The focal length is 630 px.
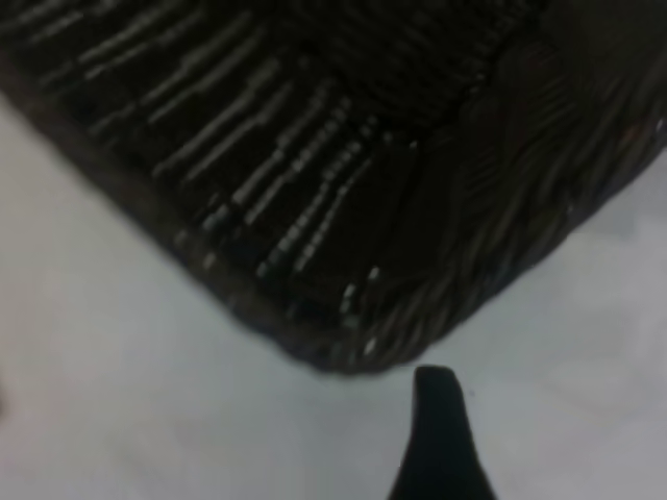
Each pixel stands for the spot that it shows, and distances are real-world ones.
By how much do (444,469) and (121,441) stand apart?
0.36 meters

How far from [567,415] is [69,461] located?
1.102ft

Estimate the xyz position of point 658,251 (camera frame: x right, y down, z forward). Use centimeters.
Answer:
(12.0, -0.1, 23.2)

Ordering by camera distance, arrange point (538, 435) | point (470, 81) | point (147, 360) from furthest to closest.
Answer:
point (147, 360) > point (538, 435) > point (470, 81)

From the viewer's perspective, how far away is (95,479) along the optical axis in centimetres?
43.8

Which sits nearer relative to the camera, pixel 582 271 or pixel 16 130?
pixel 582 271

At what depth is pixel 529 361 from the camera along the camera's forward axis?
0.887 feet

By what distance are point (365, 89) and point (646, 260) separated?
4.81 inches

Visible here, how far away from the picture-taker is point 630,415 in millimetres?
261

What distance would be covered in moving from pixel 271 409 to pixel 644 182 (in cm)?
21.5

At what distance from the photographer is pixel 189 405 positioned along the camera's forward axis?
1.212 ft

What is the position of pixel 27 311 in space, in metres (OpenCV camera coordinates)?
(-0.185, 0.035, 0.394)

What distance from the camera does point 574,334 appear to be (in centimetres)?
25.8

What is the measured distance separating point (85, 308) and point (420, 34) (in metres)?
0.25

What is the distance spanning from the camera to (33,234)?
0.36 metres

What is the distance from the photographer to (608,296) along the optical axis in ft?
0.81

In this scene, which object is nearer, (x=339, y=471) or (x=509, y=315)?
(x=509, y=315)

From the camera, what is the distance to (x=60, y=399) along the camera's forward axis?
1.364 ft

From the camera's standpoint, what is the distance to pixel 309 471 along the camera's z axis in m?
0.35

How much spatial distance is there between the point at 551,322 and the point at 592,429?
0.170 ft

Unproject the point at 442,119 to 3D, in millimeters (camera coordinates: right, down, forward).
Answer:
(42, -50, 233)

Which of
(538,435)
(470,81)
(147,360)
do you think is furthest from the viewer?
(147,360)

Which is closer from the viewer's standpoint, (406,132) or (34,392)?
(406,132)
